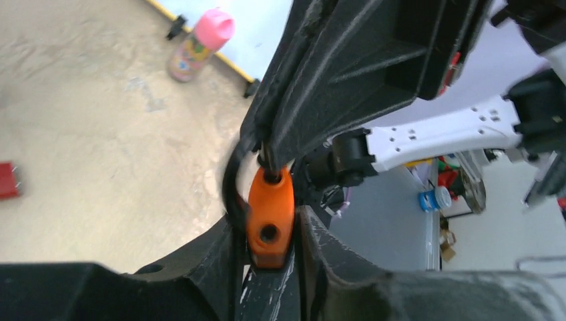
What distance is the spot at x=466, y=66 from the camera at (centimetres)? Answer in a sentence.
The image puts the spot at x=466, y=66 at a depth of 60.8 cm.
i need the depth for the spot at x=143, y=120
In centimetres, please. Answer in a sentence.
The estimated depth of the spot at x=143, y=120 from the camera is 38.5 cm.
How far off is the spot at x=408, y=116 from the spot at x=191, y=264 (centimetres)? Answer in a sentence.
Measured in 3D, the distance from the spot at x=191, y=264 to the spot at x=408, y=116 is 75.3 cm.
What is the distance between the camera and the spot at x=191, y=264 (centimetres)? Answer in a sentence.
The z-distance from the camera to the spot at x=191, y=264 is 7.5 cm.
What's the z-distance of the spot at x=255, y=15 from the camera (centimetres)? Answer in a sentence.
As far as I can tell, the spot at x=255, y=15 is 46.2 cm from the camera.
